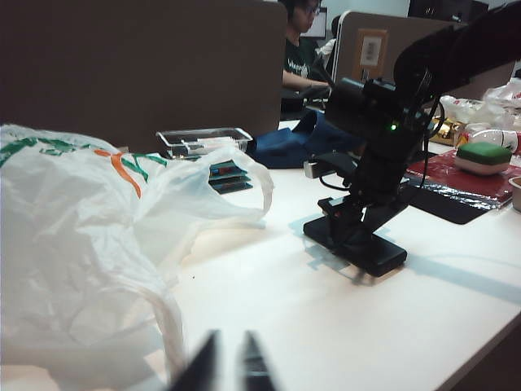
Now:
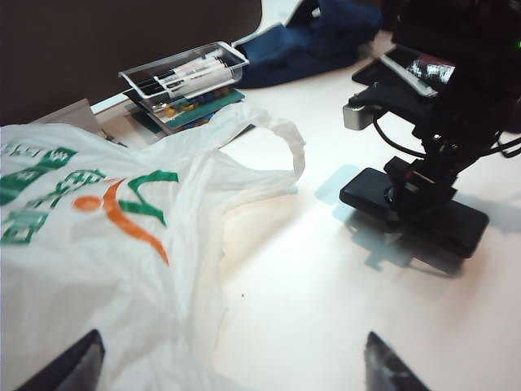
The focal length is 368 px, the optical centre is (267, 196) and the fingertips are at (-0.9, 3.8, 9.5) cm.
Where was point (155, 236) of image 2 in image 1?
[138, 183]
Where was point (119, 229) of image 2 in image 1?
[115, 171]
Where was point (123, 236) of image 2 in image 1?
[116, 174]
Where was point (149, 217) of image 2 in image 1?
[138, 173]
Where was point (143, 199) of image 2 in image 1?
[138, 164]
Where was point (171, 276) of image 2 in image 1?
[139, 204]
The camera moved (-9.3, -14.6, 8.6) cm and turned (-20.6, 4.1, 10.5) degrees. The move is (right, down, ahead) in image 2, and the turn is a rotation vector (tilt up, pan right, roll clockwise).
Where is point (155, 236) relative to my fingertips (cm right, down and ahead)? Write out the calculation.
Same point in image 1: (138, 183)
Lens distortion: small
Without the rotation = (138, 183) rotated by (20.6, -4.1, -10.5) degrees = (84, 71)
Shift in y = 71 - 236 = -165 px
Pixels from centre = 71 - 196 = -125 px
Depth = (focal length * move down - pixels from centre * move ahead) / shift = (368 * (-14.6) - (-125) * 8.6) / (-165) = (-5372.8 - (-1075)) / (-165) = -4297.8 / (-165) = 26.0 cm
Right of the camera = (x - centre x) * depth / focal length = (155 - 267) * 26.0 / 368 = -7.9 cm
Down from the camera = (y - centre y) * depth / focal length = (236 - 196) * 26.0 / 368 = 2.8 cm
From the fingertips = (right, down, depth) - fingertips = (-7.9, 2.8, 26.0) - (-0.9, 3.8, 9.5) = (-7.0, -1.0, 16.5) cm
Between the fingers? no
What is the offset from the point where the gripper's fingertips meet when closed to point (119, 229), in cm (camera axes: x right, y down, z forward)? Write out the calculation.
Same point in image 1: (115, 171)
Lens distortion: small
Without the rotation = (115, 171) rotated by (20.6, -4.1, -10.5) degrees = (54, 62)
Shift in y = 62 - 229 = -167 px
Pixels from centre = 62 - 196 = -134 px
Depth = (focal length * move down - pixels from centre * move ahead) / shift = (368 * (-14.6) - (-134) * 8.6) / (-167) = (-5372.8 - (-1152.4)) / (-167) = -4220.4 / (-167) = 25.3 cm
Right of the camera = (x - centre x) * depth / focal length = (119 - 267) * 25.3 / 368 = -10.2 cm
Down from the camera = (y - centre y) * depth / focal length = (229 - 196) * 25.3 / 368 = 2.3 cm
From the fingertips = (right, down, depth) - fingertips = (-10.2, 2.3, 25.3) - (-0.9, 3.8, 9.5) = (-9.3, -1.5, 15.8) cm
Between the fingers? no
